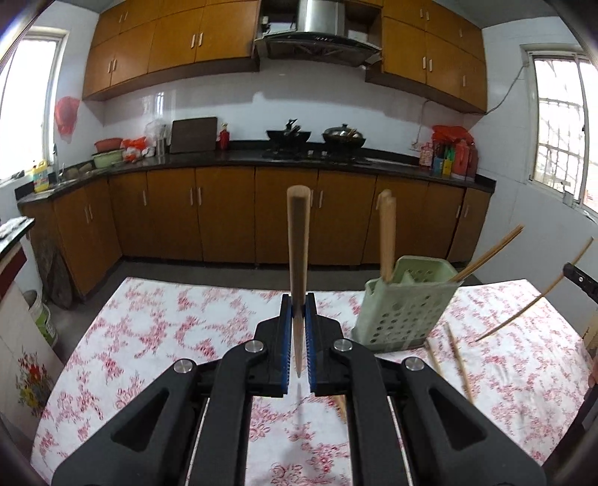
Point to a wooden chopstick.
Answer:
[298,253]

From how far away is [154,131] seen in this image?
1539mm

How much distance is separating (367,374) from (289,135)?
4.922 feet

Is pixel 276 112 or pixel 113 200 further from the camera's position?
pixel 276 112

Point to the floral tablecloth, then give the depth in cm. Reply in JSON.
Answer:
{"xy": [167, 336], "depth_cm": 31.2}

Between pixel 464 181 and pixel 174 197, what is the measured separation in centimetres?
219.7

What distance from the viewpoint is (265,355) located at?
0.075 m

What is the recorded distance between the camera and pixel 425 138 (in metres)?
1.780

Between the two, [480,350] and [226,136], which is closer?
[480,350]

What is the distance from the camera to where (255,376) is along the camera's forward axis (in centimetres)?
6.6

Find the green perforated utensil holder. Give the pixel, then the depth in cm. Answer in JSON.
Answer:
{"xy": [405, 303], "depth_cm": 27.2}

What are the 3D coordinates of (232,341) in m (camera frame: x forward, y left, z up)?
(0.327, 0.102, -0.153)

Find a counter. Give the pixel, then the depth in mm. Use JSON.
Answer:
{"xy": [261, 160], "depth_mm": 1300}

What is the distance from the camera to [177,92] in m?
1.493

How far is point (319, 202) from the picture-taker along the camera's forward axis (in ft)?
4.716

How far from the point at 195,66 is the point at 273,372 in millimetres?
1896

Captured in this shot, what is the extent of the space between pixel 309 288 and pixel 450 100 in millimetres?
2004

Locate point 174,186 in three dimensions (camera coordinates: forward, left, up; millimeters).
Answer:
(1309, 799, 364)

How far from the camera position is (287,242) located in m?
1.555

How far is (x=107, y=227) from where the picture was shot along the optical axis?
1.280 meters

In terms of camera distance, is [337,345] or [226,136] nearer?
[337,345]
